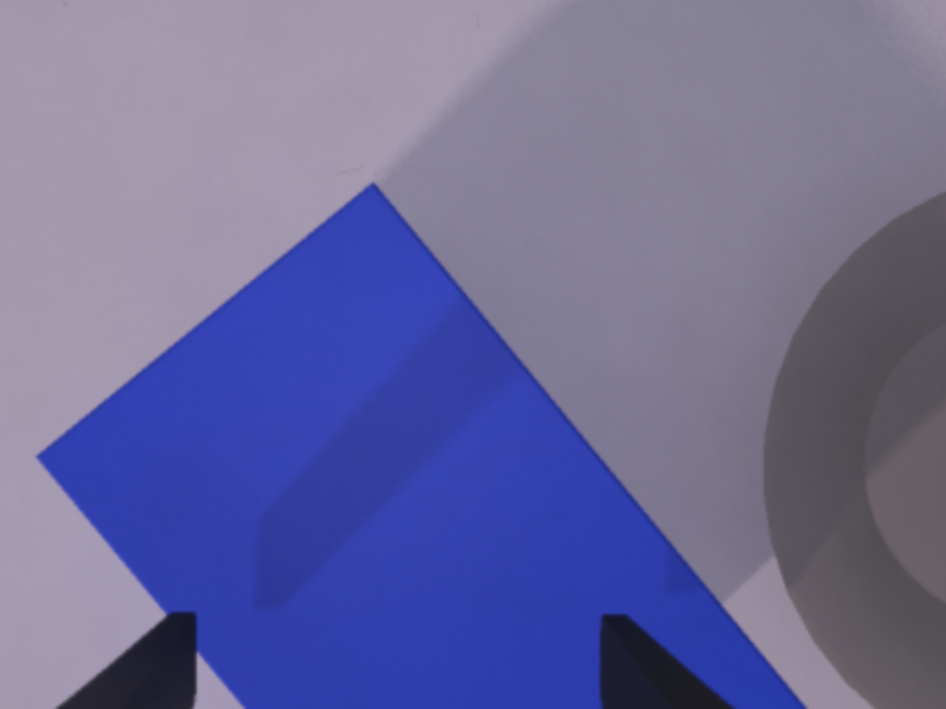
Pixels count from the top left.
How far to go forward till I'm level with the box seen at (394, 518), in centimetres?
1.0cm
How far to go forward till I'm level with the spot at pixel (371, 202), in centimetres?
1.0cm
